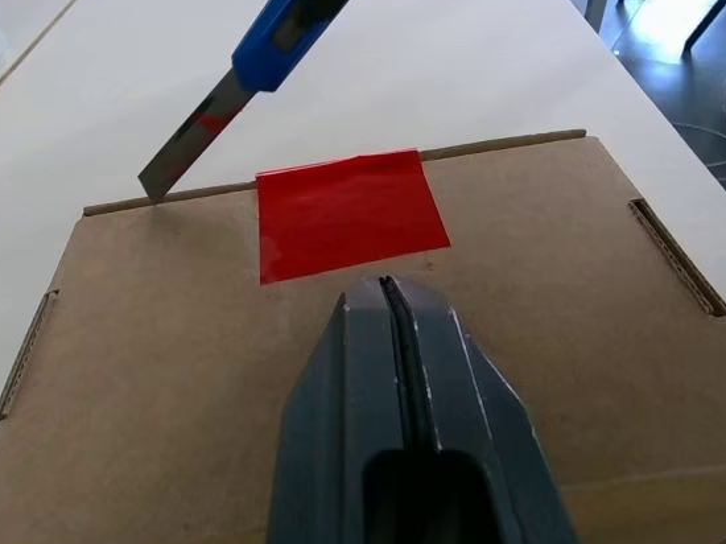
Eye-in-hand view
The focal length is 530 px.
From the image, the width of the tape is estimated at 4.4 centimeters.
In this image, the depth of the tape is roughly 12.9 centimeters.
